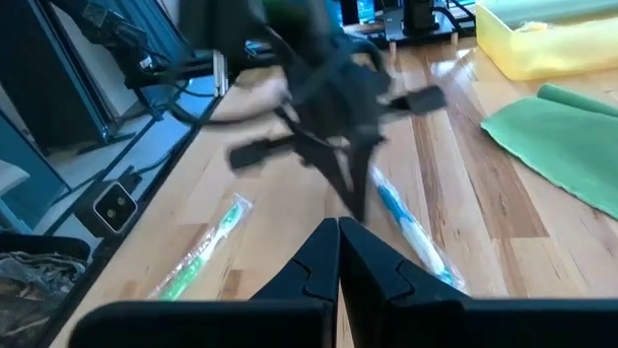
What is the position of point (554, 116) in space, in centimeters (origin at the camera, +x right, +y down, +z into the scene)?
(26.2, -6.2, 34.6)

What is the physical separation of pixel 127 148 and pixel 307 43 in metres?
2.447

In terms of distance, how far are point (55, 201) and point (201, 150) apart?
6.738 ft

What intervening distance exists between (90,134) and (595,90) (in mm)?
2867

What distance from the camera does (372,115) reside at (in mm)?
251

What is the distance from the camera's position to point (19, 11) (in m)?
1.977

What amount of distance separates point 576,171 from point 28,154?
2.434 m

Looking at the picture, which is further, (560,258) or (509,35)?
(509,35)

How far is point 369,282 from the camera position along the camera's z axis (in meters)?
0.068

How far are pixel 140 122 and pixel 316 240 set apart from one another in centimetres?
291.9

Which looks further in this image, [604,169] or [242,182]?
[242,182]

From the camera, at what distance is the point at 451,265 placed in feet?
0.828

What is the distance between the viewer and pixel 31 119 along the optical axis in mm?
2301

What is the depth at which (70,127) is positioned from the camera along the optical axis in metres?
2.394

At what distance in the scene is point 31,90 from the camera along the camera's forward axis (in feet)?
7.239

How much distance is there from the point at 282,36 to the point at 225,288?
8.19 inches

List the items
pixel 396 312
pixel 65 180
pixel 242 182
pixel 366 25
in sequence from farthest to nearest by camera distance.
1. pixel 65 180
2. pixel 366 25
3. pixel 242 182
4. pixel 396 312

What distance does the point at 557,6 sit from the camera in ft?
1.723

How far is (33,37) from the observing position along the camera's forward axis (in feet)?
6.750

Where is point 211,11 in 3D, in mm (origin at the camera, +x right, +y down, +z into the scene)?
(-57, -95, 191)

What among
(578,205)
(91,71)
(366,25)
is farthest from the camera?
(91,71)

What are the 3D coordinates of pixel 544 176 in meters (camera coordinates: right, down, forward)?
(0.216, 0.002, 0.298)

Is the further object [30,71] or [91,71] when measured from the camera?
[91,71]
